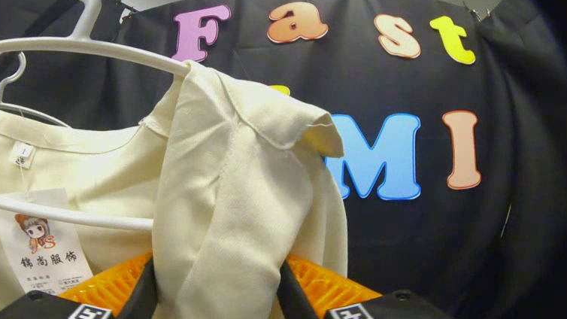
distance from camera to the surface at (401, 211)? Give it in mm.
The surface at (401, 211) sits about 701 millimeters away.
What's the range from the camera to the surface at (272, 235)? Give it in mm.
Approximately 113 millimeters.
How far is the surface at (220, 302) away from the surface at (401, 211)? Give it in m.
Close to 0.750 meters.
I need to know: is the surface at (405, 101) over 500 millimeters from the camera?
Yep.
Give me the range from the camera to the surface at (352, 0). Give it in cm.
I'd say 77.4 centimeters.
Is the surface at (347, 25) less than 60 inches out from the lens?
Yep.
